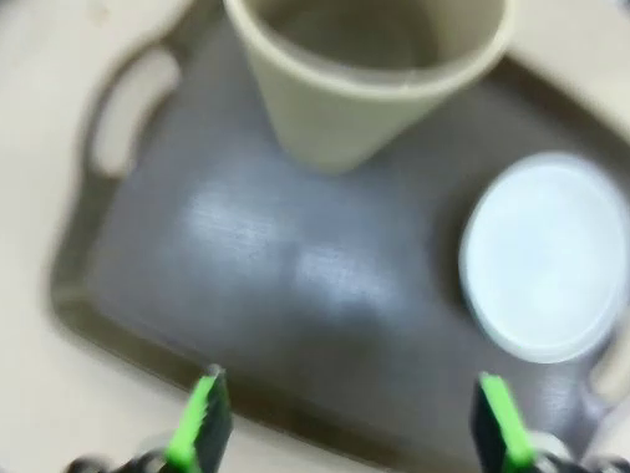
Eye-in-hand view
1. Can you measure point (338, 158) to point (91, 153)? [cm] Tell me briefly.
The straight-line distance between point (338, 158) and point (91, 153) is 16.6 centimetres.
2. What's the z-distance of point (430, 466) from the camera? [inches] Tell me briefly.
The camera is separated from point (430, 466) by 10.6 inches.
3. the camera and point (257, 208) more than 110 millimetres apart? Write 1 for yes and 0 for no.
1
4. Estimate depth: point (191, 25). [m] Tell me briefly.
The distance from the camera to point (191, 25) is 0.278 metres.
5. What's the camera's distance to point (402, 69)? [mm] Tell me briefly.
Looking through the camera, point (402, 69) is about 282 millimetres away.
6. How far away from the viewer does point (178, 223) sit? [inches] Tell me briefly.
The estimated depth of point (178, 223) from the camera is 10.6 inches.
